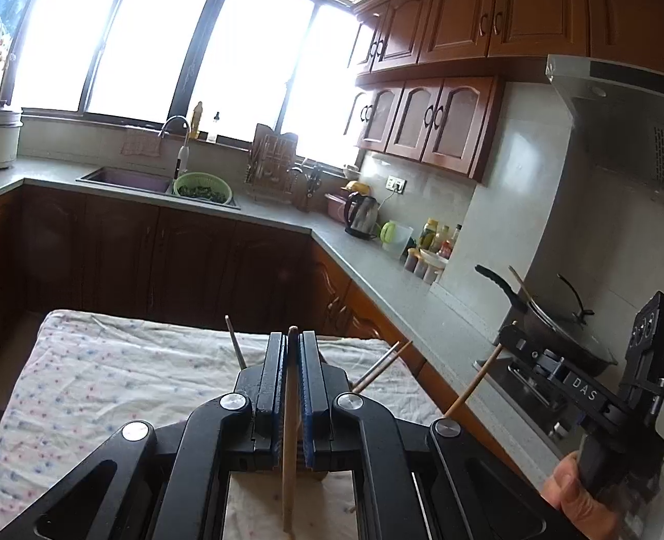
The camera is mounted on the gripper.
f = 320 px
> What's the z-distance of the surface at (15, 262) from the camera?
around 92.7 cm
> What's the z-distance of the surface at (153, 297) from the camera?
around 135.0 cm
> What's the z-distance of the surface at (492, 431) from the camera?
around 54.6 cm
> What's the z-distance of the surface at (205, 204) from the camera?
around 132.7 cm
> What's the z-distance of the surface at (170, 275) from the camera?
around 133.8 cm
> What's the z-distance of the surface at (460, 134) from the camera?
around 109.7 cm
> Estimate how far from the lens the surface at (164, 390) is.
around 42.4 cm
